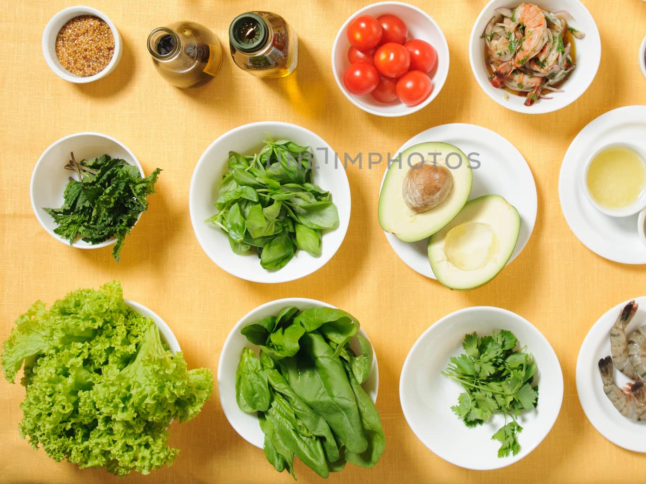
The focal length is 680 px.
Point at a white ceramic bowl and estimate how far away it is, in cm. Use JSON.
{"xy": [444, 393], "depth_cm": 65.7}
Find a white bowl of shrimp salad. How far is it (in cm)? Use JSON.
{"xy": [531, 58], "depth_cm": 61.7}
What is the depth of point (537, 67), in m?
0.616
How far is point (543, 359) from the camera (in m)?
0.627
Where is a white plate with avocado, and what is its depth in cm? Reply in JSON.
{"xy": [453, 207], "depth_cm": 59.8}
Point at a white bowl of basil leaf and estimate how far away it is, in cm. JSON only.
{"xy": [302, 349], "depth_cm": 60.6}
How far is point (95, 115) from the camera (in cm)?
66.7
